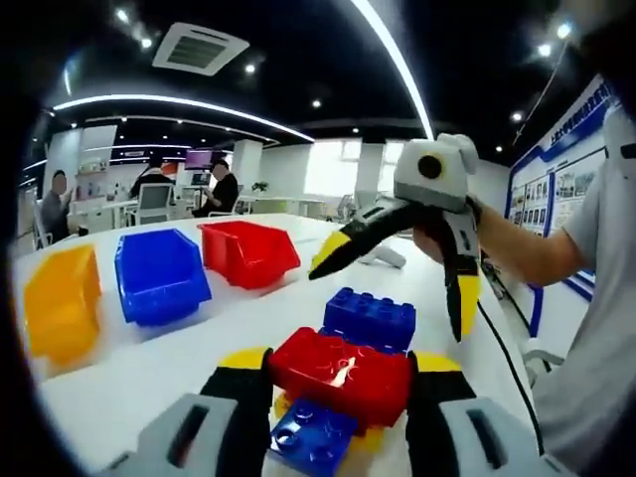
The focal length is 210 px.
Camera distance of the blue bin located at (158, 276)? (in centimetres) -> ~25.0cm.
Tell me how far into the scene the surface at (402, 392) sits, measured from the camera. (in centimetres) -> ~7.4cm.
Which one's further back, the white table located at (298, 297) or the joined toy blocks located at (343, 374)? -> The white table.
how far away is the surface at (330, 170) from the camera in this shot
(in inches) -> ~203.2in.
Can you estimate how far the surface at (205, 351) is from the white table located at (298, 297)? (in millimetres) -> ~162mm.
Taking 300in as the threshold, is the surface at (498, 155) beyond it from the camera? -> No.
